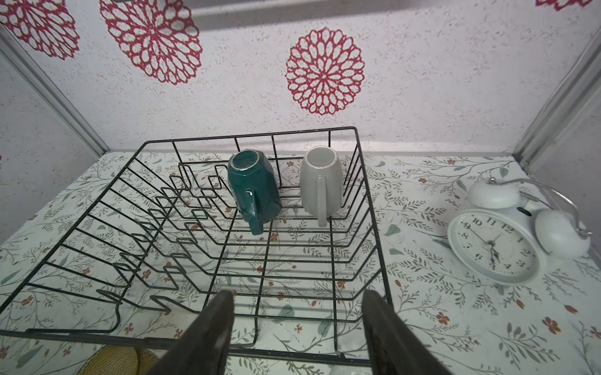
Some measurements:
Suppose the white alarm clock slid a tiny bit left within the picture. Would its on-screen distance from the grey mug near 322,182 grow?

no

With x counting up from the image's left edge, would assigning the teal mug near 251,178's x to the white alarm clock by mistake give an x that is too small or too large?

too small

